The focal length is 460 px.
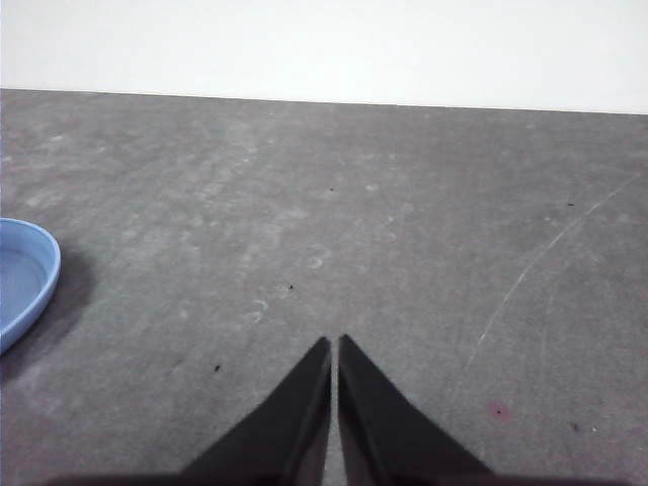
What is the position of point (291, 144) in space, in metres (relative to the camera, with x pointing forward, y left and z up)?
(0.570, 0.051, 0.122)

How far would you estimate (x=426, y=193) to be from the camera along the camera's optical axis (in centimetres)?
45.7

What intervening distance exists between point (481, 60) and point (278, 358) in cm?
55.2

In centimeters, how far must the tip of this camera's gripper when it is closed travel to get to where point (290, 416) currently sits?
4.3

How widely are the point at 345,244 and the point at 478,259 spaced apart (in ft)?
0.35

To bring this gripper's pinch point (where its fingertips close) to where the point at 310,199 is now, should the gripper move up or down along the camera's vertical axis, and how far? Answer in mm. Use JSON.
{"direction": "up", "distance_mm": 71}

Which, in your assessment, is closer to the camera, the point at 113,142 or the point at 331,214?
the point at 331,214

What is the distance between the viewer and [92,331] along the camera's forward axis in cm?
29.7

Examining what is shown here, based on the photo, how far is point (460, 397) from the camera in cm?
25.2

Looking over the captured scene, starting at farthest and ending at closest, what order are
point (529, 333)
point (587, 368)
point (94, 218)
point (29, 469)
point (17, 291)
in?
1. point (94, 218)
2. point (17, 291)
3. point (529, 333)
4. point (587, 368)
5. point (29, 469)

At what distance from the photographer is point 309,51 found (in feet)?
2.21

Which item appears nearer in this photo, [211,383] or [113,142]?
[211,383]

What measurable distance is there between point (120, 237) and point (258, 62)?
410 mm

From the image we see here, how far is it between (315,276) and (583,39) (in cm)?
53.5

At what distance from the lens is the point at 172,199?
17.66 inches

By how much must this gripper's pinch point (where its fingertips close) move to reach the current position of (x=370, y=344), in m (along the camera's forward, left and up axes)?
(0.162, -0.023, -0.035)

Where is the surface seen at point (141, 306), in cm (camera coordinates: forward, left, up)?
(31.7, 13.2, -4.5)

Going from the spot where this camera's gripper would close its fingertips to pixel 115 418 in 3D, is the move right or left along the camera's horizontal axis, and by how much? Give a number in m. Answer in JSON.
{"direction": "left", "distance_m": 0.115}

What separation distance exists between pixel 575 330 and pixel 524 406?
0.08 meters

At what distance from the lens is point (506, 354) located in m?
0.28

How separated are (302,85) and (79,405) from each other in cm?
56.8

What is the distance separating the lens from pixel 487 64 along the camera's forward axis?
650 mm

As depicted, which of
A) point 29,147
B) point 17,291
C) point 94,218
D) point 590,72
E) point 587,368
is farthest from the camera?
point 590,72

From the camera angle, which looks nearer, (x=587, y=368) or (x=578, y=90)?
(x=587, y=368)

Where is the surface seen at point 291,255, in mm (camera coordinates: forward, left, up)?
(368, 33, -11)

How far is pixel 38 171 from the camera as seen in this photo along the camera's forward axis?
50.5 centimetres

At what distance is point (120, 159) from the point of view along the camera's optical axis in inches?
20.95
